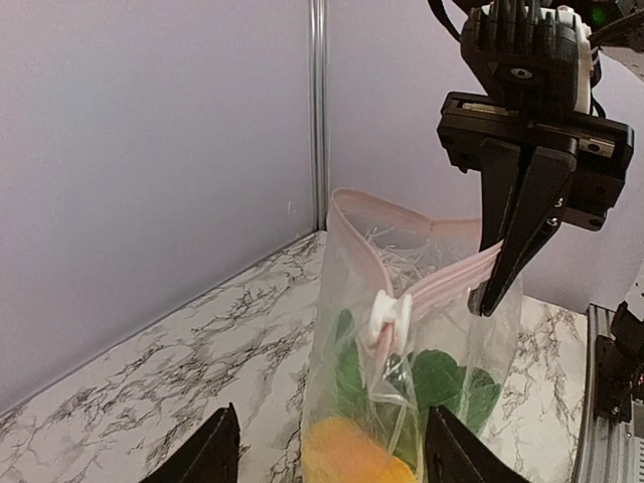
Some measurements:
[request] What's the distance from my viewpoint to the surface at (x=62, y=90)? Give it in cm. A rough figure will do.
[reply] Its depth is about 36 cm.
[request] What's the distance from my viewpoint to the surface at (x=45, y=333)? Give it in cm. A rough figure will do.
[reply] Its depth is about 42 cm.
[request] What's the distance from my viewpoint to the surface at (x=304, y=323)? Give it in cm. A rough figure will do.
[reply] Its depth is about 59 cm.
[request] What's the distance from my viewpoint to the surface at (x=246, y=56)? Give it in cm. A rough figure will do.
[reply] Its depth is about 61 cm.
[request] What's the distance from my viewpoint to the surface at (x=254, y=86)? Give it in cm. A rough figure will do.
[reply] Its depth is about 65 cm.
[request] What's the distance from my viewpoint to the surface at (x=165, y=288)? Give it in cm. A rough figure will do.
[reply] Its depth is about 61 cm.
